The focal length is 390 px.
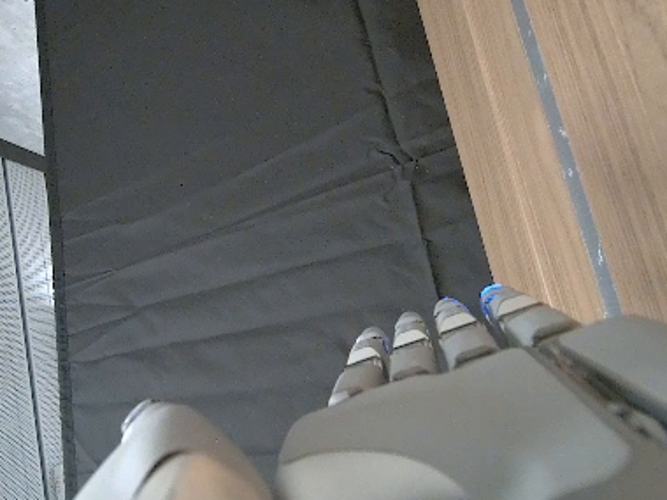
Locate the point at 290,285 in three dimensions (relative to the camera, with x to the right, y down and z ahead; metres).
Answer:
(-0.079, 0.059, 0.686)

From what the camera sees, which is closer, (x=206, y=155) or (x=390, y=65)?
(x=390, y=65)

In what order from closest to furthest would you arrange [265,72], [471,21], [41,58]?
[471,21] → [265,72] → [41,58]

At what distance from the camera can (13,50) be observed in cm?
118.5

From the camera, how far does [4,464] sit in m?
1.25

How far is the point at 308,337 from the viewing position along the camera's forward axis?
2.180 feet

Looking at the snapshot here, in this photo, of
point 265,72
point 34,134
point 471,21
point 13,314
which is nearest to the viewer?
point 471,21

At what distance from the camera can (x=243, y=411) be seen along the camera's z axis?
0.67 metres

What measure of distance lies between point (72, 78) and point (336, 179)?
2.364 feet

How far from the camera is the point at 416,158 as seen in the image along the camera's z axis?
0.63m

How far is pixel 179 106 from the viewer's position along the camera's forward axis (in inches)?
31.60

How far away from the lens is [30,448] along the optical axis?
4.401ft

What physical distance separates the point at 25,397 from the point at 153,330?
1.10 m

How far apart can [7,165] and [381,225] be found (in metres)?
1.75

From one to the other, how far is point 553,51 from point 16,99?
1.78m

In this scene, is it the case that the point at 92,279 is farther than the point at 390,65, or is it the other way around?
the point at 92,279

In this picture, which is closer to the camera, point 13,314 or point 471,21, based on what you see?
point 471,21

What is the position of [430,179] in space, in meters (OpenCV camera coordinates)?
(0.148, -0.099, 0.627)

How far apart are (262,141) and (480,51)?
45.0cm

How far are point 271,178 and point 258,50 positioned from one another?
0.779 feet

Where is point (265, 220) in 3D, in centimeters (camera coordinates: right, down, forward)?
(-12.7, -4.9, 71.1)

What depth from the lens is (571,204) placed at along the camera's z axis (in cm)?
26.5

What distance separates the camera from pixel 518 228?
14.77 inches
